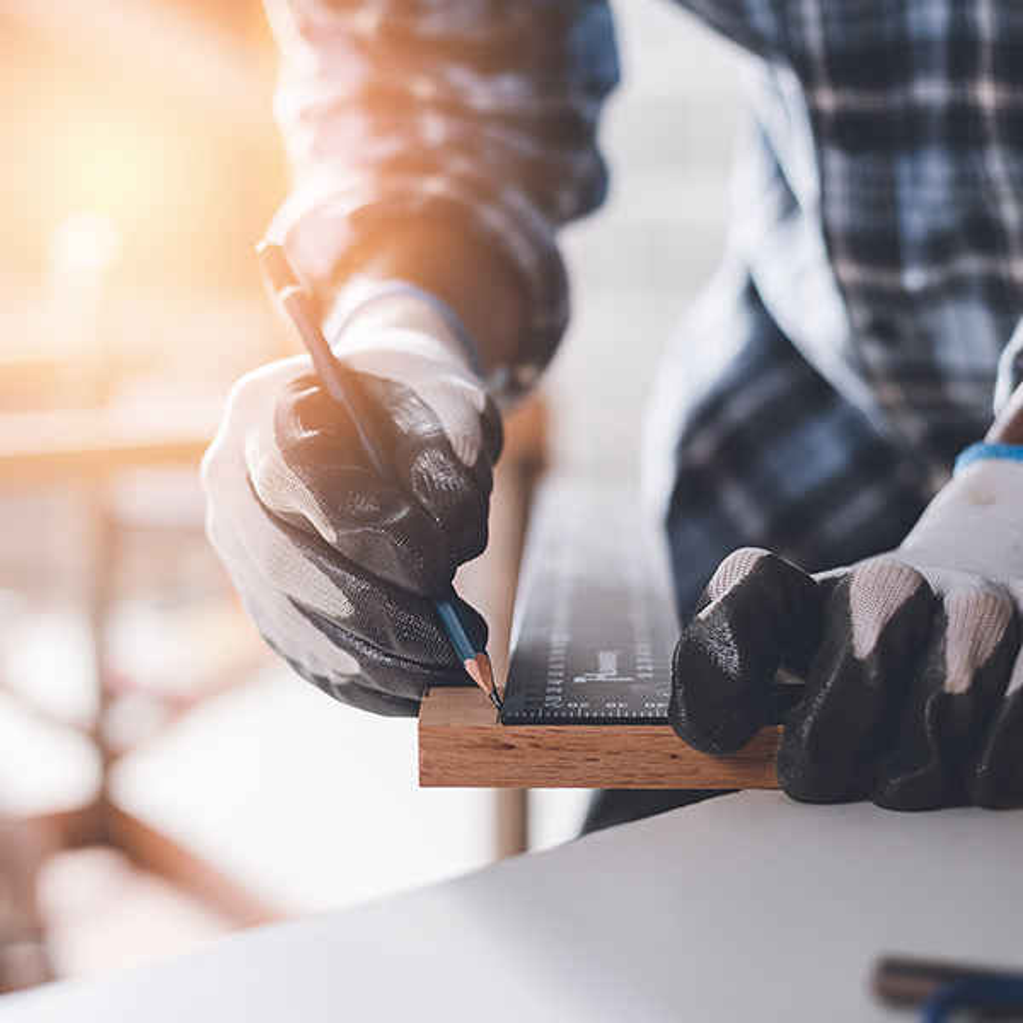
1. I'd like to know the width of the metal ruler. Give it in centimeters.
5.6 centimeters
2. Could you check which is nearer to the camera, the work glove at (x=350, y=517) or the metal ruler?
the work glove
